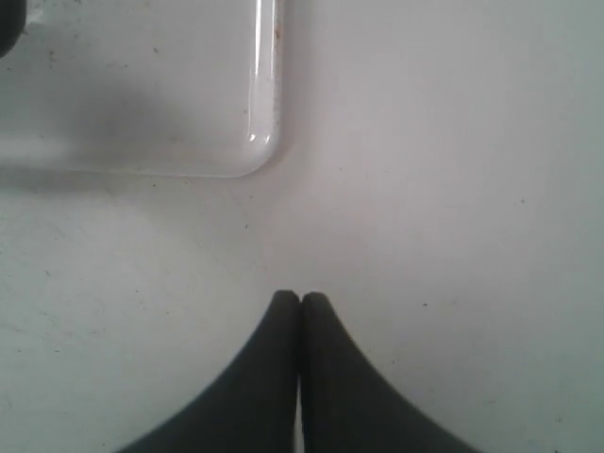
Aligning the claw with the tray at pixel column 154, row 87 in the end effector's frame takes 83 mm left and 42 mm up.
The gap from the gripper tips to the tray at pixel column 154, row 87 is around 204 mm.
